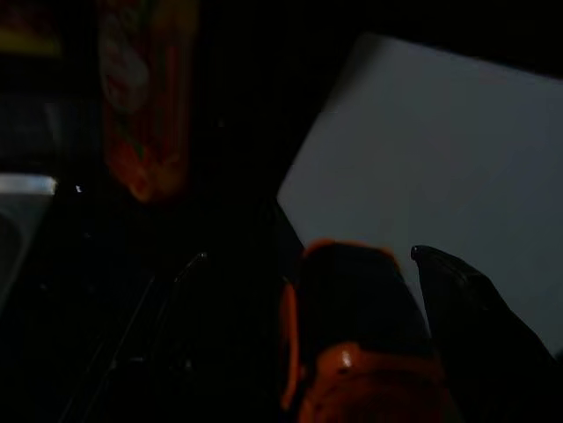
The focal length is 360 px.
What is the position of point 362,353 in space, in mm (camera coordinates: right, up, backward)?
(24, -45, -107)

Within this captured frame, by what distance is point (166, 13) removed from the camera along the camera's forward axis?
28.3 cm

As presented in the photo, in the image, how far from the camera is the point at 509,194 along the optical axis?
192mm

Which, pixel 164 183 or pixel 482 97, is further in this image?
pixel 164 183

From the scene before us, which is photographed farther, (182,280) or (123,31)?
(123,31)

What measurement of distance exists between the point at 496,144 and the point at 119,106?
30.6cm

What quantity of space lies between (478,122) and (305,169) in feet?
0.61

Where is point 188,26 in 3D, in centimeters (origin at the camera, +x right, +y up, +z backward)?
(-7.9, 14.8, -29.8)

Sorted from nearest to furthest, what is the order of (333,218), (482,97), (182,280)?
(182,280)
(482,97)
(333,218)

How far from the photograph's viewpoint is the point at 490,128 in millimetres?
213

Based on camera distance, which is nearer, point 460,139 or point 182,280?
point 182,280

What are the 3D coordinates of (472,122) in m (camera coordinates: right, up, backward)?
(0.119, 0.051, -0.224)

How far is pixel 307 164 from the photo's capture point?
0.38 metres

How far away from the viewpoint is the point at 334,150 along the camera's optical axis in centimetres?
34.8

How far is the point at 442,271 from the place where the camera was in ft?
0.30

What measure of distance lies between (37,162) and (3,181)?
0.04 m

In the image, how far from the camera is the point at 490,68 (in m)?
0.23

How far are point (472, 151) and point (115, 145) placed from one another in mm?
314

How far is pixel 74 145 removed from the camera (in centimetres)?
40.2

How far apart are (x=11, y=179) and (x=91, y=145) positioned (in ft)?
0.28

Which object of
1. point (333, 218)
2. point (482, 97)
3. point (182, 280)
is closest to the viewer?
point (182, 280)

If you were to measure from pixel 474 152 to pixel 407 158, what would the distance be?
0.171 feet

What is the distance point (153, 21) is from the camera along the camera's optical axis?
283mm
